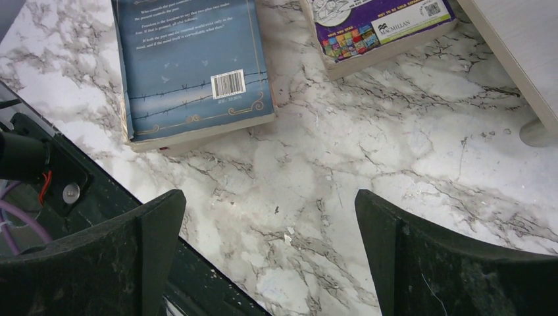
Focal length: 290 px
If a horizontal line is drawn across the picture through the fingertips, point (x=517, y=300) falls below it.
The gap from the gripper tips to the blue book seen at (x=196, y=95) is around 15.2 centimeters.
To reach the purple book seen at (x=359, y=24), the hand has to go right.
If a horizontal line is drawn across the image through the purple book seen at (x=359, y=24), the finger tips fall below it.
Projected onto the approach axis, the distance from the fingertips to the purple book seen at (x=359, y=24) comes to 20.7 centimeters.
